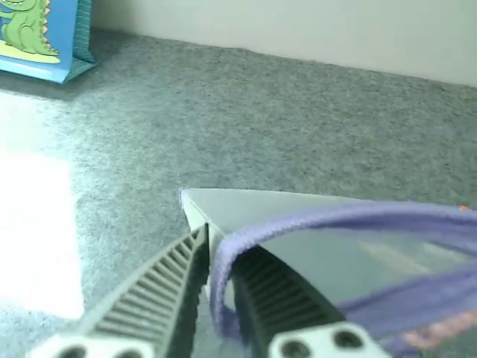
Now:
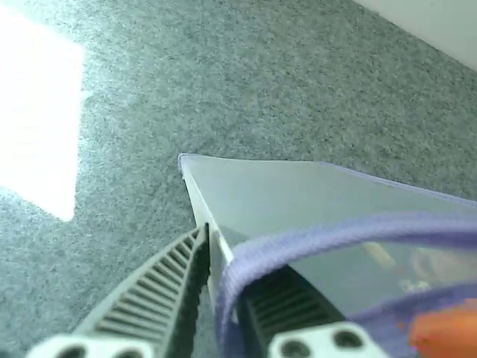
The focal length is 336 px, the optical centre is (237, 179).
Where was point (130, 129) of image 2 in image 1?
[122, 215]
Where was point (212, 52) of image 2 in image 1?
[180, 132]
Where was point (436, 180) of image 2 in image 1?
[424, 177]
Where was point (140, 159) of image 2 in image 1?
[136, 240]
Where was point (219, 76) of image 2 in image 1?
[191, 148]
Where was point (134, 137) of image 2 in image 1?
[127, 222]
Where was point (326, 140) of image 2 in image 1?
[305, 173]
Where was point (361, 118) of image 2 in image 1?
[331, 146]
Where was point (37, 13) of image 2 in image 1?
[22, 146]
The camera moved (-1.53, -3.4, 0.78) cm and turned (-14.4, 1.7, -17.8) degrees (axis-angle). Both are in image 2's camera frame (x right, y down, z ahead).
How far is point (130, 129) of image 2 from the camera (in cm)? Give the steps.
Match in image 1: (122, 215)
Lens distortion: small
Without the rotation = (122, 215) rotated by (14.4, -1.7, 17.8) degrees = (116, 92)
Shift in y = 92 - 129 = -37 px
Pixels from centre = 92 - 179 = -87 px
Depth = (focal length * move down - pixels from centre * move ahead) / shift = (336 * (-3.4) - (-87) * 0.78) / (-37) = (-1142.4 - (-67.86)) / (-37) = -1074.54 / (-37) = 29.0 cm
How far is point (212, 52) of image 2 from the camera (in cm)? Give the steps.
Match in image 1: (180, 132)
Lens distortion: small
Without the rotation = (180, 132) rotated by (14.4, -1.7, 17.8) degrees = (197, 23)
Shift in y = 23 - 52 = -29 px
Pixels from centre = 23 - 179 = -156 px
Depth = (focal length * move down - pixels from centre * move ahead) / shift = (336 * (-3.4) - (-156) * 0.78) / (-29) = (-1142.4 - (-121.68)) / (-29) = -1020.72 / (-29) = 35.2 cm
